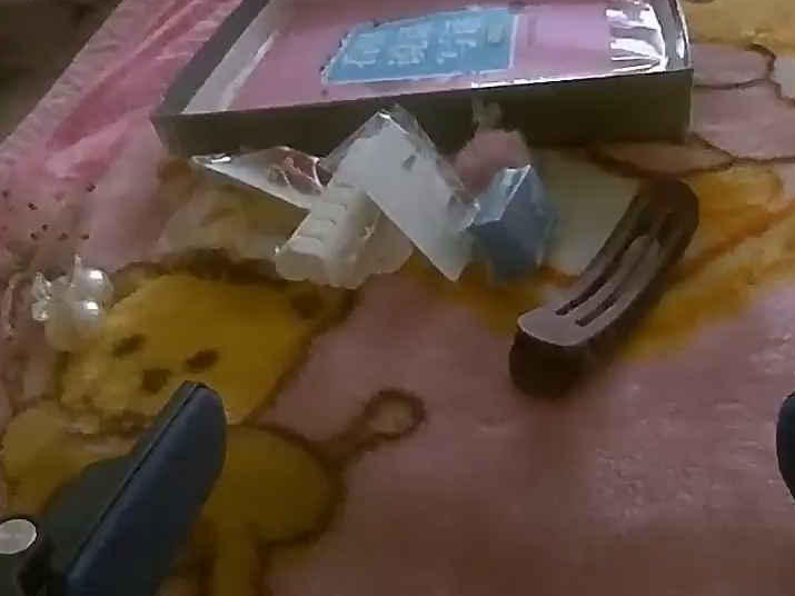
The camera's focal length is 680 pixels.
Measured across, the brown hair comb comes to 0.030m.
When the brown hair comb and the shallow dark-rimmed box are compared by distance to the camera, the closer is the brown hair comb.
